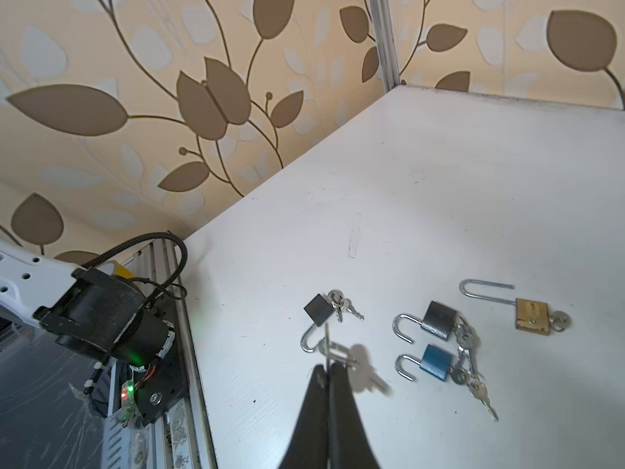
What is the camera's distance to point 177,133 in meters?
0.585

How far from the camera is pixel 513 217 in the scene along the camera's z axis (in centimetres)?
32.8

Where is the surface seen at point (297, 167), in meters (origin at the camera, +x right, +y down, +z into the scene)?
(-0.033, -0.152, 0.631)

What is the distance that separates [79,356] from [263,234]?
363mm

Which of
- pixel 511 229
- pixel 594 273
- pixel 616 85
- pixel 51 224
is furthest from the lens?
pixel 51 224

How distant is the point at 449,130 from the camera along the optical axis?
0.498 metres

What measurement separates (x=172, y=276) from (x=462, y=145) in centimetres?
57.9

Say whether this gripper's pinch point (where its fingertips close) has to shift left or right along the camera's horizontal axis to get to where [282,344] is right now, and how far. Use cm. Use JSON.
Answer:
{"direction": "left", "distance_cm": 4.3}

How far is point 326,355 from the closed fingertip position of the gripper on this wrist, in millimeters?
236

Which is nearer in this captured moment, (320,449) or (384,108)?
(320,449)

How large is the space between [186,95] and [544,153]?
25.99 inches

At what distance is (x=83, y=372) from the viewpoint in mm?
454

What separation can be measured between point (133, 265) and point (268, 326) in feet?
1.377

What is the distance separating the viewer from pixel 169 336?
16.03 inches

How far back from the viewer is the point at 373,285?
1.142ft

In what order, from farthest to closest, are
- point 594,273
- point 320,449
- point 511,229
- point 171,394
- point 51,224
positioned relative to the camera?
point 51,224
point 171,394
point 511,229
point 594,273
point 320,449

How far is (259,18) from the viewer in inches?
22.01

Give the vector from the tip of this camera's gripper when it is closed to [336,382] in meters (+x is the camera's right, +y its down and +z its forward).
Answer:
(0.002, -0.006, -0.014)

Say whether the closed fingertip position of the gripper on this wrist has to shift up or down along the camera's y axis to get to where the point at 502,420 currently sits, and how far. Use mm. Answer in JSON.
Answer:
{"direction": "down", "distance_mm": 100}

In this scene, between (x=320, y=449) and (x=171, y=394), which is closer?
(x=320, y=449)

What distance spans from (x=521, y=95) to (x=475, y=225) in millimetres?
357

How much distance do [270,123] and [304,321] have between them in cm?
49.7

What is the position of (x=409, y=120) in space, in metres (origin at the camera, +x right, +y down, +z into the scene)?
(0.223, -0.243, 0.577)

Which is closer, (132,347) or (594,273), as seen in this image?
(594,273)

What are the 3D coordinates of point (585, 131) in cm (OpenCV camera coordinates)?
(41.7, -14.7, 36.9)

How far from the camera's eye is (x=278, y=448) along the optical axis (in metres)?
0.274

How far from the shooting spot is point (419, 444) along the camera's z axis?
230 mm
